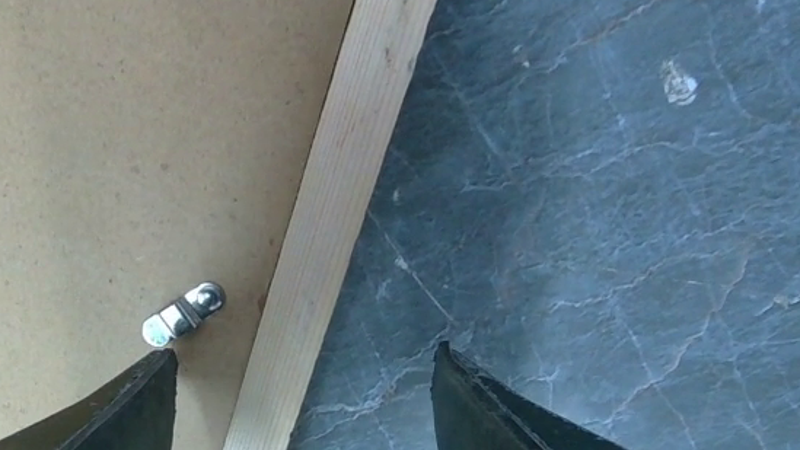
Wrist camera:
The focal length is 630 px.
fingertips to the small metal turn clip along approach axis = 1.4 centimeters
